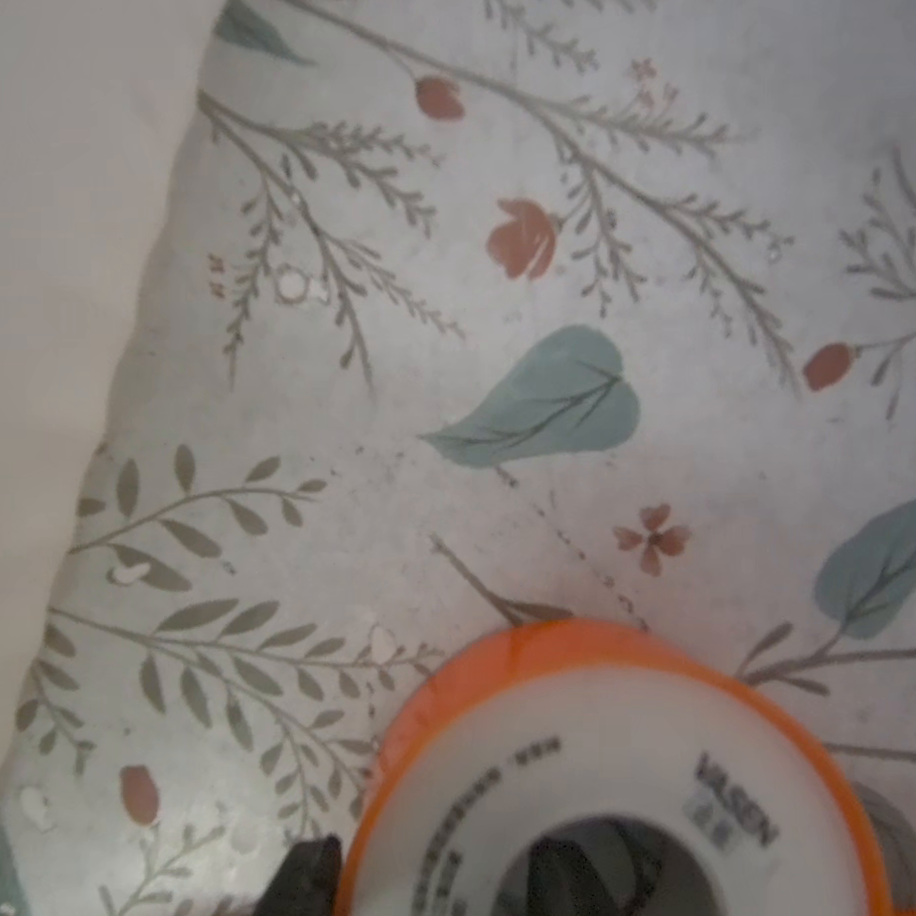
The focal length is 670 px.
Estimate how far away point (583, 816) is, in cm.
8.2
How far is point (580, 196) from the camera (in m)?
0.107
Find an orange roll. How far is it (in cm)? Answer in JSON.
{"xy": [575, 733], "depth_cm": 8.2}
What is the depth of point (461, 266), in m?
0.107
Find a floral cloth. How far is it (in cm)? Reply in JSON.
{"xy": [794, 295], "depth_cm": 10.8}
